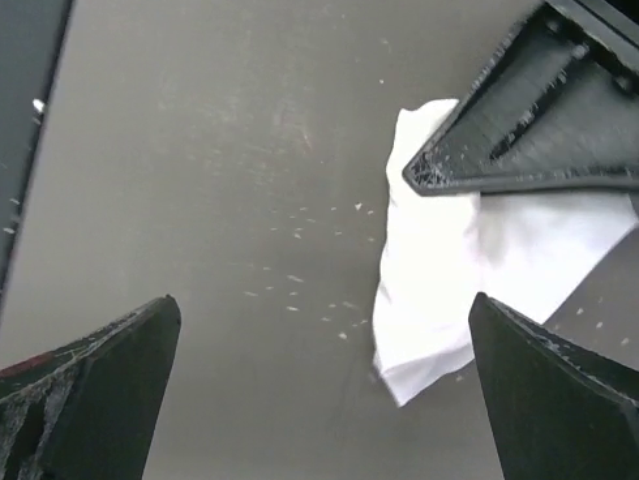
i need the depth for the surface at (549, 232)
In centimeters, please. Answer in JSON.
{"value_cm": 21.4}

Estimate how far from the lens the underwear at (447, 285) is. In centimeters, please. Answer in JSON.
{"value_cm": 21.2}

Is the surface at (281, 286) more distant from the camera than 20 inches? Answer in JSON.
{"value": false}

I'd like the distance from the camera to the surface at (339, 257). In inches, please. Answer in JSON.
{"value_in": 8.7}

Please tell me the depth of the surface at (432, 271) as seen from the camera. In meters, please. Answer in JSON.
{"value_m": 0.212}

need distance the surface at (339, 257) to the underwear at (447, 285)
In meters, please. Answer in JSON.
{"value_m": 0.047}

